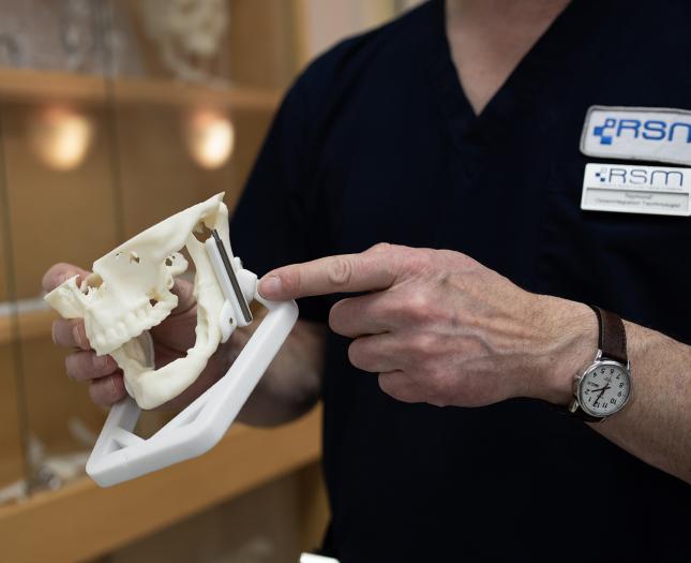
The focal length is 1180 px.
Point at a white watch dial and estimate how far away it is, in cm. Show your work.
Location: (604, 388)
Endpoints: (586, 412), (622, 366)
Span in pixels = sqrt((622 - 586)^2 + (412 - 366)^2) = 58 px
Real span: about 3.3 cm
Distance = focal length * real span / span in pixels = 1180 * 3.3 / 58 = 67.1 cm
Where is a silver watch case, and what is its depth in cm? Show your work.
Location: (590, 369)
Endpoints: (572, 412), (627, 361)
Span in pixels = sqrt((627 - 572)^2 + (412 - 361)^2) = 75 px
Real span: about 4.2 cm
Distance = focal length * real span / span in pixels = 1180 * 4.2 / 75 = 66.1 cm
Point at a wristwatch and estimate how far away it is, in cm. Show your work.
Location: (603, 373)
Endpoints: (594, 421), (617, 315)
Span in pixels = sqrt((617 - 594)^2 + (421 - 315)^2) = 108 px
Real span: about 6.1 cm
Distance = focal length * real span / span in pixels = 1180 * 6.1 / 108 = 66.6 cm
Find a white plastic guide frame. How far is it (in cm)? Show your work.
Location: (209, 405)
Endpoints: (110, 485), (267, 300)
Span in pixels = sqrt((267 - 110)^2 + (485 - 300)^2) = 243 px
Real span: about 13.2 cm
Distance = focal length * real span / span in pixels = 1180 * 13.2 / 243 = 64.1 cm
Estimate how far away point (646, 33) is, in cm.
77.7
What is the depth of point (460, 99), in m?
0.838
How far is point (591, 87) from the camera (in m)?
0.785
